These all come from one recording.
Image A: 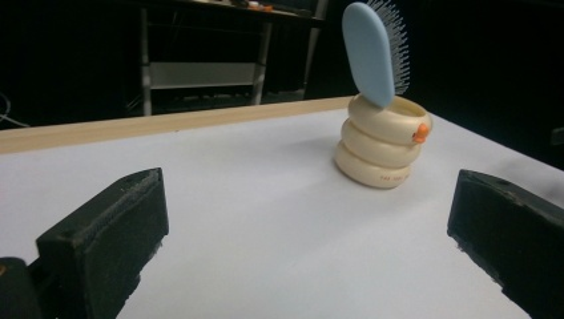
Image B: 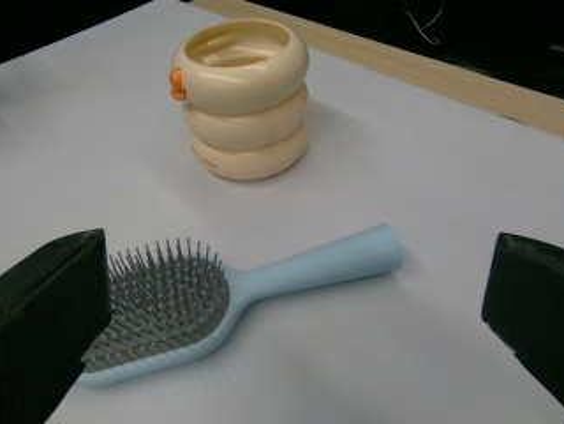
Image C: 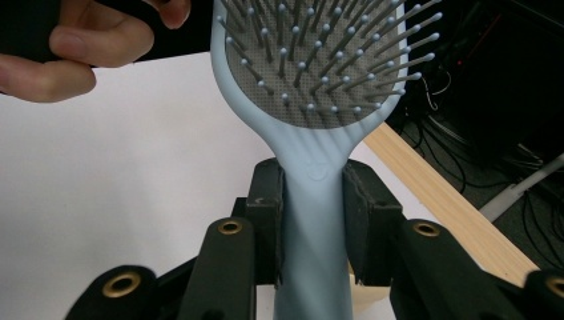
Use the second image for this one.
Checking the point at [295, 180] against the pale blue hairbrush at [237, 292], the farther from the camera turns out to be the point at [295, 180].
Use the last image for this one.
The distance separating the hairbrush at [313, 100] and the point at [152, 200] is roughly 0.272m.
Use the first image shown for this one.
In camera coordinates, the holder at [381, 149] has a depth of 0.333m.
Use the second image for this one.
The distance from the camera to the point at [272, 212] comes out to 0.299m.
